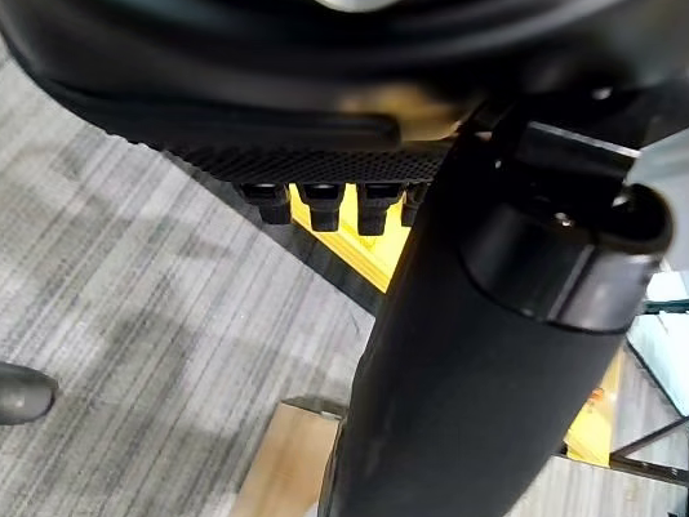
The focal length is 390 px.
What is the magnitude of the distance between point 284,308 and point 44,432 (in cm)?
33.4

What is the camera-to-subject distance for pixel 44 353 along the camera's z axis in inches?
18.37

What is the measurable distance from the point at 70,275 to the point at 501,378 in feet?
1.83

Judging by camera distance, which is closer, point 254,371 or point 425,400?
point 425,400

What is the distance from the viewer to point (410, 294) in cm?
7.0

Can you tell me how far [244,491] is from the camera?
561mm

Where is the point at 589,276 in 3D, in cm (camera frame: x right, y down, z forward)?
(3.6, 0.3, 5.6)

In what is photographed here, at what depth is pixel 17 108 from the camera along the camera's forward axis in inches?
18.59

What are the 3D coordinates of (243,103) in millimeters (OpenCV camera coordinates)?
(-15, -23, 58)

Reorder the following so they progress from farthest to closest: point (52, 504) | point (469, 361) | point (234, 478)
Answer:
1. point (234, 478)
2. point (52, 504)
3. point (469, 361)

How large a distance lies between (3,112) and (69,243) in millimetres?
168

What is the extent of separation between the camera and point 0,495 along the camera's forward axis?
424mm

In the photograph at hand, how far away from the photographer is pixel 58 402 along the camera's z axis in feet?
1.53

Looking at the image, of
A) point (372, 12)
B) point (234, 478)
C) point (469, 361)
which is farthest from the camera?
point (234, 478)

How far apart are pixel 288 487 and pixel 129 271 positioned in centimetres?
36.1

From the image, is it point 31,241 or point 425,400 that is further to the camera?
point 31,241

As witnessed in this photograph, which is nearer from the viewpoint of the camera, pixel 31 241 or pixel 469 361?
pixel 469 361

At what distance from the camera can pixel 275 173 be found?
10.2cm

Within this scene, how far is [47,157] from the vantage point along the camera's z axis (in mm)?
486

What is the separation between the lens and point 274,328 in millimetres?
626

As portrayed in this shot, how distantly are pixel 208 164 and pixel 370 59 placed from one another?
61mm

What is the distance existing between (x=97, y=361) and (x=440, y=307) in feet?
1.80

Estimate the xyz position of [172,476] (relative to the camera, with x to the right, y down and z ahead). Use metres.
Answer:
(-0.226, 0.287, 0.513)
